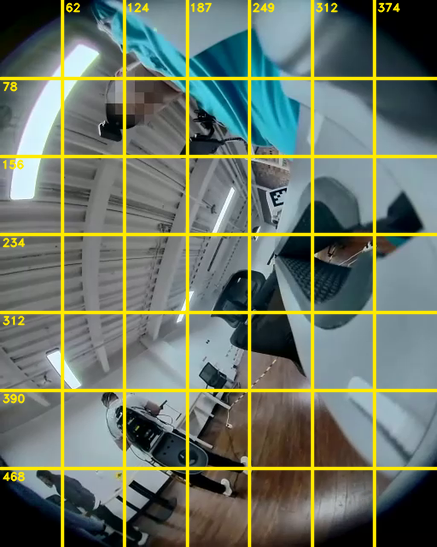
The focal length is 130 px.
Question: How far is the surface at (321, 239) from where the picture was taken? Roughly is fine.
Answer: ~76 millimeters

